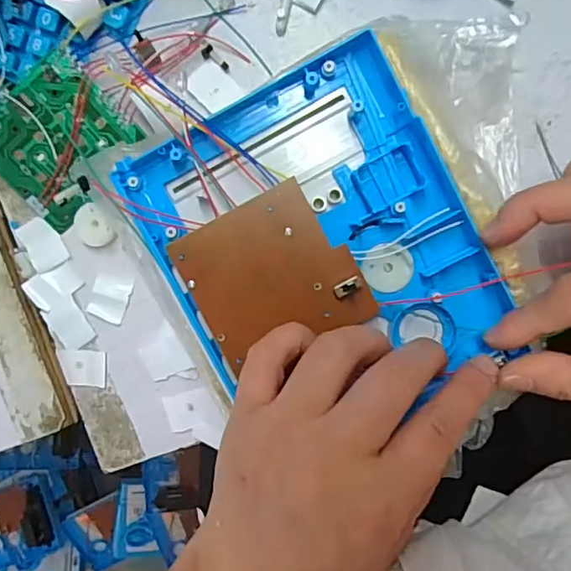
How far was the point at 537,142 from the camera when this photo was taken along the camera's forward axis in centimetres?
27.7

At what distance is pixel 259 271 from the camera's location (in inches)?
9.77

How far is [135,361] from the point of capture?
29.7 centimetres

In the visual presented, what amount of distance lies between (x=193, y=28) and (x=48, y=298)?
165 millimetres

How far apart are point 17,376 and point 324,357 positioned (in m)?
0.178

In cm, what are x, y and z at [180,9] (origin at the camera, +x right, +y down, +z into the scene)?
(-5.5, -14.4, 27.8)

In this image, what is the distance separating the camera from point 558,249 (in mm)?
282

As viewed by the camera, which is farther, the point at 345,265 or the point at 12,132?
the point at 12,132

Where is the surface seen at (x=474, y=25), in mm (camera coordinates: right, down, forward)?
(90, -124, 259)

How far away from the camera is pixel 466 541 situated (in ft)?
0.775

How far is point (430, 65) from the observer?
262 mm

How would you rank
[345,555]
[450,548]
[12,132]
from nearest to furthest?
1. [345,555]
2. [450,548]
3. [12,132]

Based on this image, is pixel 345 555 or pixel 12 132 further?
pixel 12 132

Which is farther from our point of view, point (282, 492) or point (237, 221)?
point (237, 221)

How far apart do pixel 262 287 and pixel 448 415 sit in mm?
97

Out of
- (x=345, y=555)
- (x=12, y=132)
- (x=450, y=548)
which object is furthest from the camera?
(x=12, y=132)

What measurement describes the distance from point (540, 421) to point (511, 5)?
245mm

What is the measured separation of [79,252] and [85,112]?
7.4cm

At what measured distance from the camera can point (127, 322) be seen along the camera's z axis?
29.6 centimetres

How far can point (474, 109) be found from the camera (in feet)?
0.879

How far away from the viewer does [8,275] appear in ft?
0.931

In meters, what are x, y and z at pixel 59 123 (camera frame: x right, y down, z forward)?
(-0.119, -0.085, 0.278)

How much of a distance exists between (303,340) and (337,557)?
0.083 m
